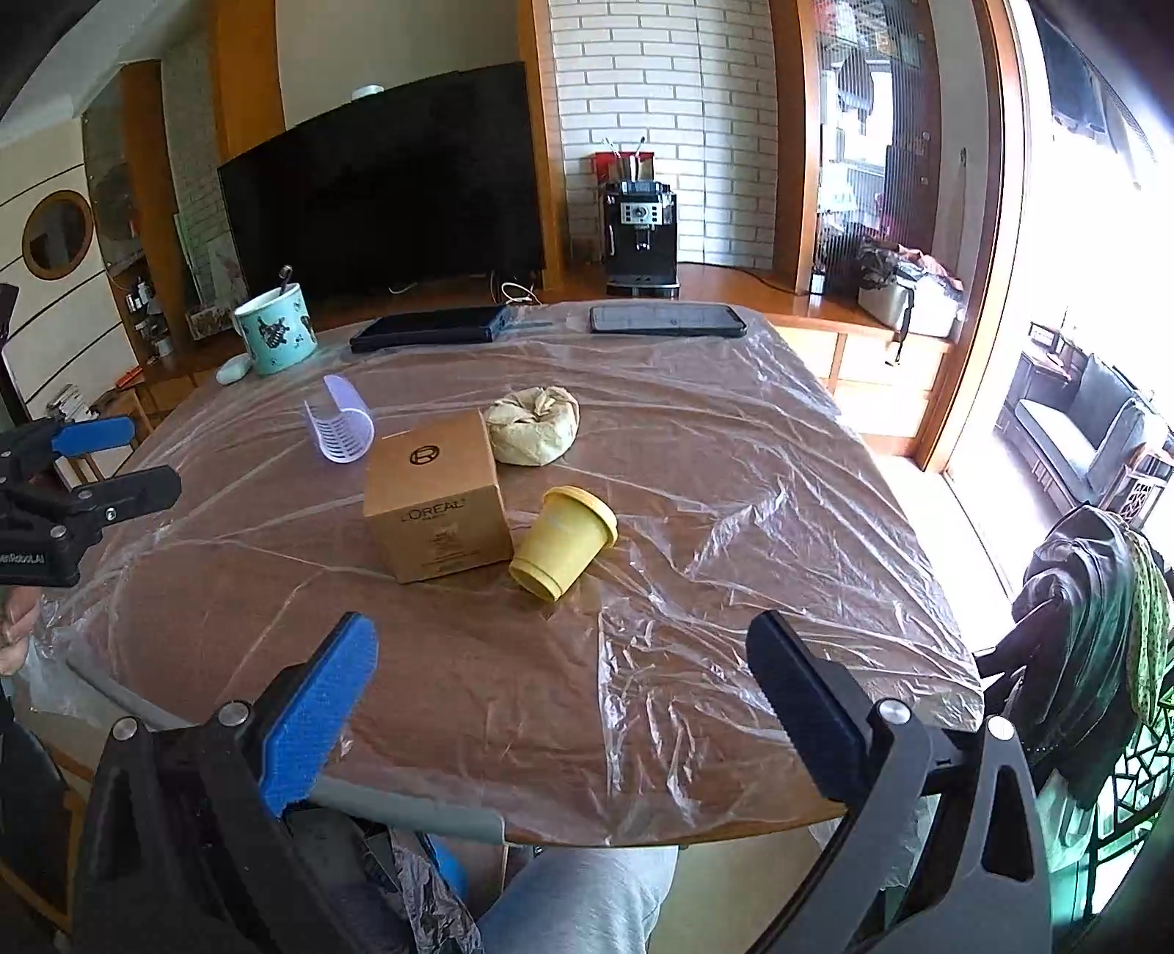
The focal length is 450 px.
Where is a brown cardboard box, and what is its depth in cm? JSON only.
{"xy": [437, 507], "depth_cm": 17.8}
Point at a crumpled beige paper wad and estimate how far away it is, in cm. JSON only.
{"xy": [534, 424], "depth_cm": 25.0}
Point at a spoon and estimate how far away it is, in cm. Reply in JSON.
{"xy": [286, 275], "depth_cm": 35.8}
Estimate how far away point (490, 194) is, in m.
1.189
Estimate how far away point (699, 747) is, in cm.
13.8
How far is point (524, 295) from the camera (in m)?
1.324
